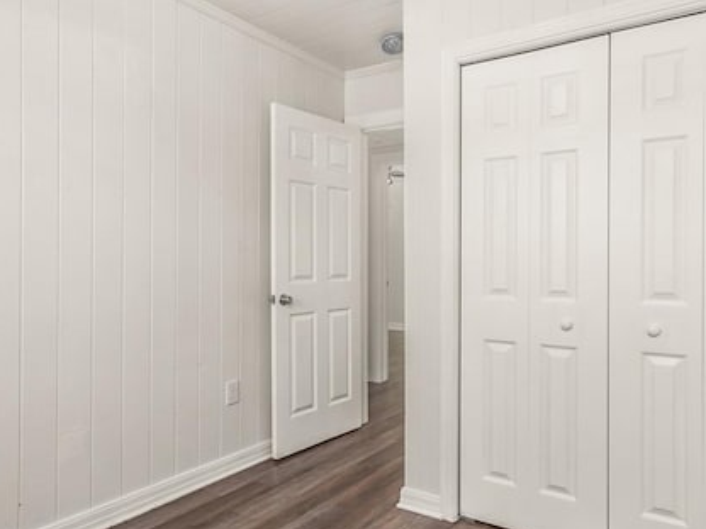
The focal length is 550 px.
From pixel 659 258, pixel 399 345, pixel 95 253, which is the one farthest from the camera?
pixel 399 345

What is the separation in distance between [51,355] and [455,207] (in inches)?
70.4

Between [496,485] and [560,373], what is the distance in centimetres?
59

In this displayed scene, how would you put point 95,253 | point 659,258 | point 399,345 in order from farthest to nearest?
point 399,345 → point 95,253 → point 659,258

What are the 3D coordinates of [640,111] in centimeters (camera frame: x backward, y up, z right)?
(-202, 58, 108)

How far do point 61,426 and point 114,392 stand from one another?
25cm

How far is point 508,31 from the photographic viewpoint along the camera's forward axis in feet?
7.47

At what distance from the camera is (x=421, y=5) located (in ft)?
8.34

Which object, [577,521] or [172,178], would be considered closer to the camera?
[577,521]

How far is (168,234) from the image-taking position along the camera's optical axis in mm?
2729

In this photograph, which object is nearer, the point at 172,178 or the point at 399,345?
the point at 172,178

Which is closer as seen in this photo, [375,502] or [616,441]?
[616,441]

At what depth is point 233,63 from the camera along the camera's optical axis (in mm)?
3039

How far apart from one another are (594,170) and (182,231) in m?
1.93

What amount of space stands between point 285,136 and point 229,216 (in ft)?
1.87

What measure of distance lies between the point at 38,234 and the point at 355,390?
7.18ft

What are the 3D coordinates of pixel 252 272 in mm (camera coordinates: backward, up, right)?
(-3186, -41, -574)

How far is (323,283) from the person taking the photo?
3437mm

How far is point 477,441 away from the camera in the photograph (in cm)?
244

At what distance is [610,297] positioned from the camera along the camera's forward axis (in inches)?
83.4

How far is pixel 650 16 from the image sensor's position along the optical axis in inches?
77.5

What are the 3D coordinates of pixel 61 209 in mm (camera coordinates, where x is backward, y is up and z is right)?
(-2305, 229, -1190)

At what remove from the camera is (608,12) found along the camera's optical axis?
80.4 inches
